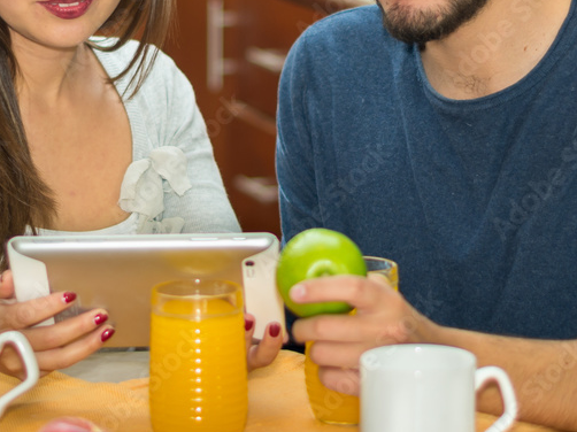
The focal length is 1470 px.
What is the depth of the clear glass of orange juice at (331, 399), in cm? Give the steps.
Opposite edges: (372, 257), (322, 422)
True size ≈ 13.5 cm
Size in the image = √((372 - 322)² + (422 - 257)²) = 172 px
Depth = focal length · true size / size in the image = 1470 · 13.5 / 172 = 115.4 cm
